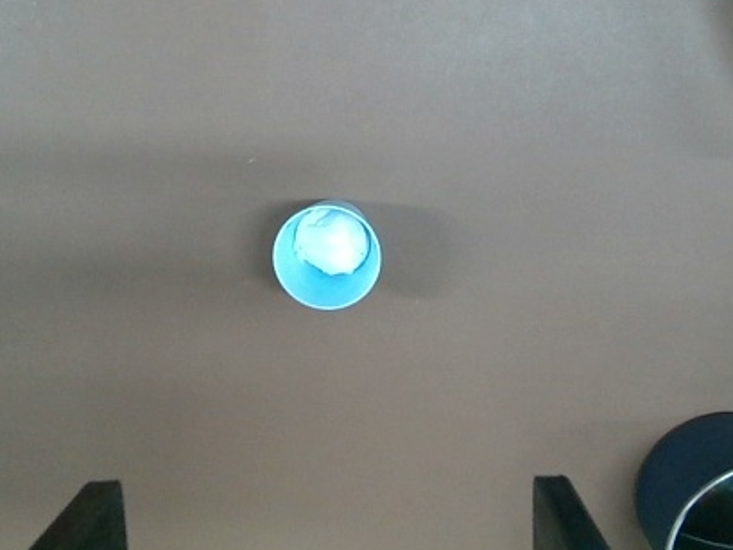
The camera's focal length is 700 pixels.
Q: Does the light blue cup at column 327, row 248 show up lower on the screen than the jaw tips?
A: no
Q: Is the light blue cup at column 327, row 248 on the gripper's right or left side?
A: left
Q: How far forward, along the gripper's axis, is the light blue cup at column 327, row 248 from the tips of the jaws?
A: 15.4 in
